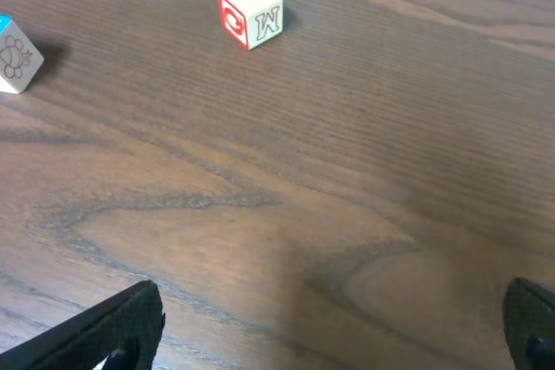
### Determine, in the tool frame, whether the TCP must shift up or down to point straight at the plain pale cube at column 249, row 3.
up

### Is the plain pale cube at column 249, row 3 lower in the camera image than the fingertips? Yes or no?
no

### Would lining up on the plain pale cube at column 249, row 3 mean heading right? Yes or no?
no

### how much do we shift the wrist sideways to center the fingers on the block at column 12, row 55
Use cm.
left: 17.7 cm

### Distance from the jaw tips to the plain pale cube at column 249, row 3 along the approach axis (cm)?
17.2 cm

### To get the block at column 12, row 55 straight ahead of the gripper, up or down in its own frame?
up

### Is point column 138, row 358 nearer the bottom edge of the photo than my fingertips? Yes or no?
yes

